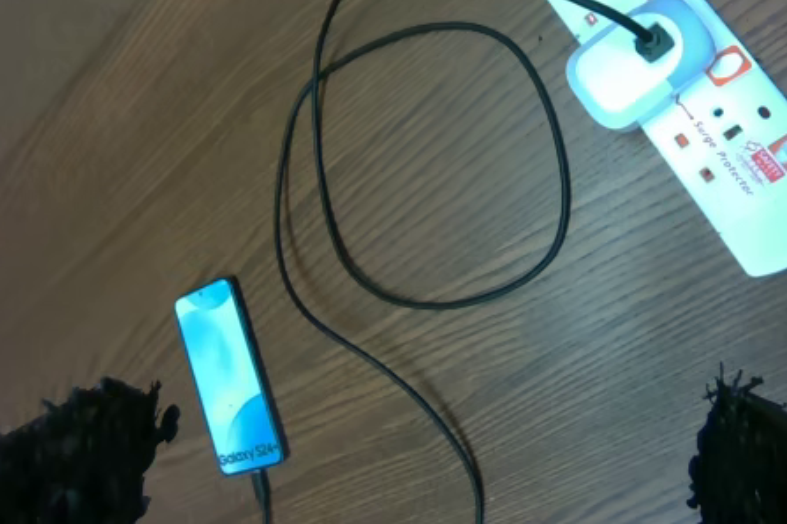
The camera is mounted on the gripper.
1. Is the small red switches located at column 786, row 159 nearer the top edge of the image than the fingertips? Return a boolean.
true
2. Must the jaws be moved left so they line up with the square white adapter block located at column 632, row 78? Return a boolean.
false
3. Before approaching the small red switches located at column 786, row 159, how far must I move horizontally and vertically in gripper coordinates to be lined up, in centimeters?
right 17.7 centimeters, down 2.7 centimeters
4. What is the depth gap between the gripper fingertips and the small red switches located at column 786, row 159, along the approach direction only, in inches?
roughly 7.9 inches
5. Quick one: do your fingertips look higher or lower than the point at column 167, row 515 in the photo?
higher
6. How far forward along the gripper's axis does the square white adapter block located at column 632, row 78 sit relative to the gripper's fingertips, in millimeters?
roughly 217 millimeters
